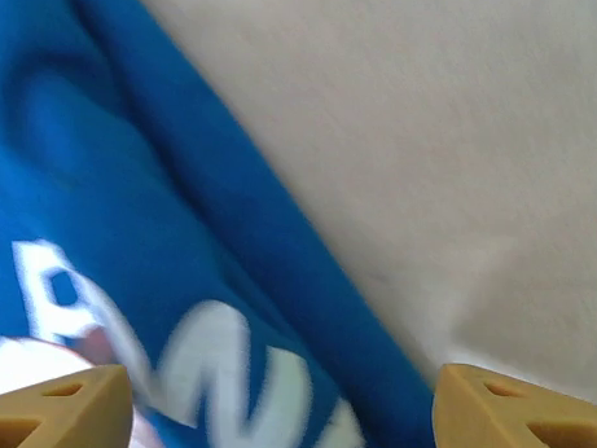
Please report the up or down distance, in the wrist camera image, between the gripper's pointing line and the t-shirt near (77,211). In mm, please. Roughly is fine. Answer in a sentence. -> To line the gripper up with the t-shirt near (77,211) in its own frame, it must move 26 mm up.
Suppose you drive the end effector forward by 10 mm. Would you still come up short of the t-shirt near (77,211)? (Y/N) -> Y
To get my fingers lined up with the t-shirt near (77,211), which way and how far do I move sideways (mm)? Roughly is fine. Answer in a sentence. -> Centering the tool tip on the t-shirt near (77,211) calls for a sideways translation of 41 mm to the left.
